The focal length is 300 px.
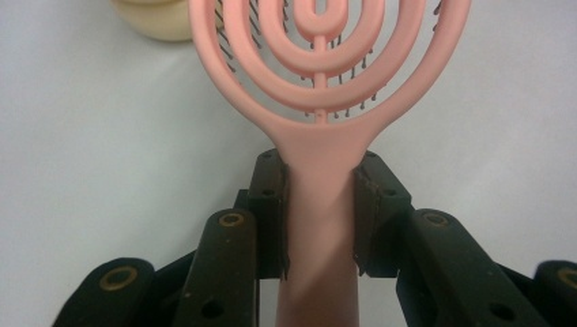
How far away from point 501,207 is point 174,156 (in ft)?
0.60

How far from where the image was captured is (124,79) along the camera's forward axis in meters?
0.20

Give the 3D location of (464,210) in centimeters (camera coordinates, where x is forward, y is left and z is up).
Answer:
(15.3, -9.2, -2.4)

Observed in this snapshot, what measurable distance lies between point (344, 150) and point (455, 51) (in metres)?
0.14

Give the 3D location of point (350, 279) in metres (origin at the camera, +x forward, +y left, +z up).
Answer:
(0.087, -0.018, -0.034)

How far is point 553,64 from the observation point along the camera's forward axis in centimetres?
16.6

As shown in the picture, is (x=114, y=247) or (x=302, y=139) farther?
(x=114, y=247)

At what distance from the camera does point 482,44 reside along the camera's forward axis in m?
0.17

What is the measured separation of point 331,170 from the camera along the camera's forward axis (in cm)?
8.5

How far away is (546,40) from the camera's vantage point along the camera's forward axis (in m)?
0.17

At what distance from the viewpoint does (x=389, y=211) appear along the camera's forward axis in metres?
0.07

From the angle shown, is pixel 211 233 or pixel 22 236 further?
pixel 22 236

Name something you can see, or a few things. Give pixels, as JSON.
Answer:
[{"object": "brush", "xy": [320, 87]}]

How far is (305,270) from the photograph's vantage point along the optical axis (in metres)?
0.09

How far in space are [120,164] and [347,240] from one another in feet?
0.52

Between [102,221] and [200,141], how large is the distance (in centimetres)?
7.6

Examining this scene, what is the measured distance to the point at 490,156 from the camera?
0.16 meters

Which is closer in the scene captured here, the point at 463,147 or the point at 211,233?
the point at 211,233
